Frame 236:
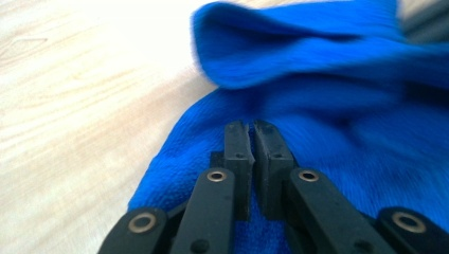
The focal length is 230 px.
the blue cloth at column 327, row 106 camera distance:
10.9 centimetres
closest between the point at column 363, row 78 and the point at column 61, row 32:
The point at column 363, row 78
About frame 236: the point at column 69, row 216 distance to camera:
10.0 centimetres
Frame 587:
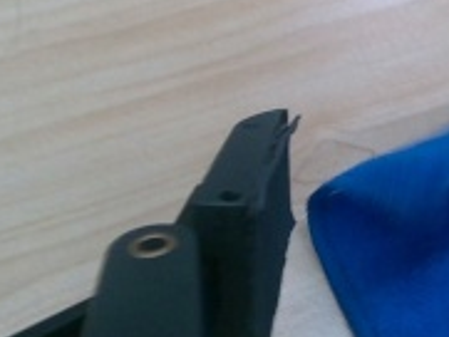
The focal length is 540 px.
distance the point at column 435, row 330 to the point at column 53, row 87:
15.6 centimetres
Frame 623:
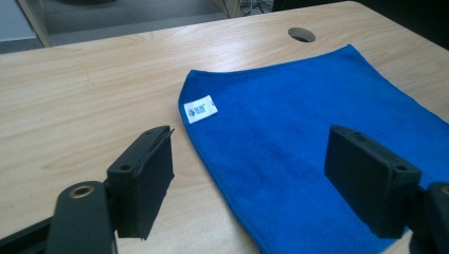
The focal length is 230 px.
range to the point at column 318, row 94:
29.4 centimetres
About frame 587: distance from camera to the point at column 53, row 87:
21.1 centimetres
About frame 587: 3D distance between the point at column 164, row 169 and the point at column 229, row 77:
4.4 centimetres
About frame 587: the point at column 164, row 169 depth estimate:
19.2 centimetres
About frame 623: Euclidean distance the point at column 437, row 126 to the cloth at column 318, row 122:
15.8 centimetres
